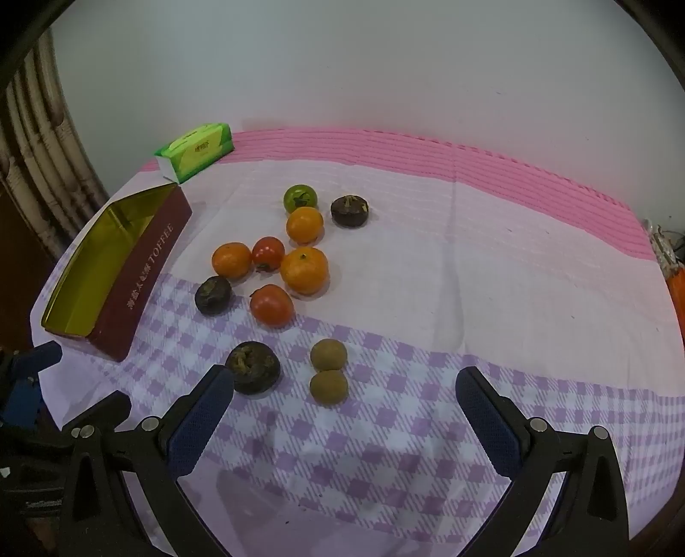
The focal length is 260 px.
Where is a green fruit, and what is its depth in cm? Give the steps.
Location: (329, 352)
Opposite edges: (310, 355), (346, 353)
Size in the image = sqrt((346 - 310)^2 + (355 - 353)^2) = 36 px
Actual size ≈ 2.5 cm
Depth = focal length * actual size / size in the image = 260 * 2.5 / 36 = 18.1 cm
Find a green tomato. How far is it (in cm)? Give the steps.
Location: (298, 196)
Opposite edges: (283, 201), (316, 193)
Size in the image = sqrt((316 - 283)^2 + (201 - 193)^2) = 34 px
Actual size ≈ 3.7 cm
Depth = focal length * actual size / size in the image = 260 * 3.7 / 34 = 28.3 cm
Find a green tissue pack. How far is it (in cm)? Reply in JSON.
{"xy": [205, 144], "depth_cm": 37.8}
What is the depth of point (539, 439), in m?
0.05
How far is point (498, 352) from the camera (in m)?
0.18
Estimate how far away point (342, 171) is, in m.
0.34
